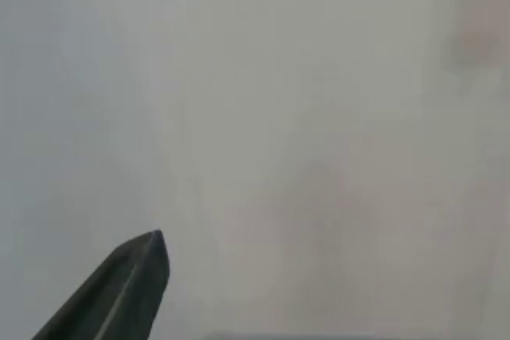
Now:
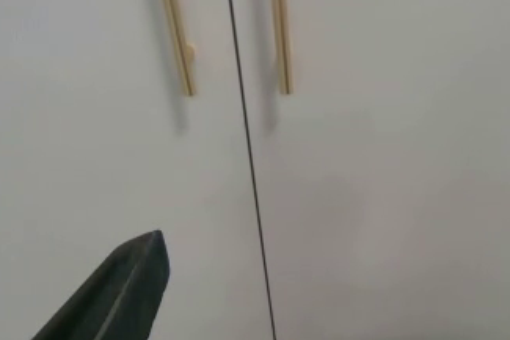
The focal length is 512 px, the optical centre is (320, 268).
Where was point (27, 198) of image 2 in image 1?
[314, 161]
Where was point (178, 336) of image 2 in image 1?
[392, 291]
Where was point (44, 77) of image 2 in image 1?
[366, 63]
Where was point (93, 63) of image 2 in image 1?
[408, 52]
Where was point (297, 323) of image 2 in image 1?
[496, 284]
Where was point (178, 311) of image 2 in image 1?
[400, 267]
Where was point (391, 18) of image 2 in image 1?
out of view
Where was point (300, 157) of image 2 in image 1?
out of view
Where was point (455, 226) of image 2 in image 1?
out of view
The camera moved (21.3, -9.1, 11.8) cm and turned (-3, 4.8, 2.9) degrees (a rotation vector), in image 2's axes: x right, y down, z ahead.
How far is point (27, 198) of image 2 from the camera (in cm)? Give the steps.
Same point in image 1: (314, 161)
Lens distortion: small
With the camera's turn undone = (314, 161) rotated by (3, -4.8, -2.9) degrees = (264, 134)
Disparity in x = 264 - 27 = 237 px
Pixels from centre = 264 - 320 = -56 px
Depth = (focal length * move right - pixels from centre * move ahead) / disparity = (512 * 21.3 - (-56) * 11.8) / 237 = (10905.6 - (-660.8)) / 237 = 11566.4 / 237 = 48.8 cm
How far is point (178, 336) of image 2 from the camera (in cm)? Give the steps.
Same point in image 1: (392, 291)
Lens distortion: small
With the camera's turn undone = (392, 291) rotated by (3, -4.8, -2.9) degrees = (349, 262)
Disparity in x = 349 - 178 = 171 px
Pixels from centre = 349 - 320 = 29 px
Depth = (focal length * move right - pixels from centre * move ahead) / disparity = (512 * 21.3 - 29 * 11.8) / 171 = (10905.6 - 342.2) / 171 = 10563.4 / 171 = 61.8 cm
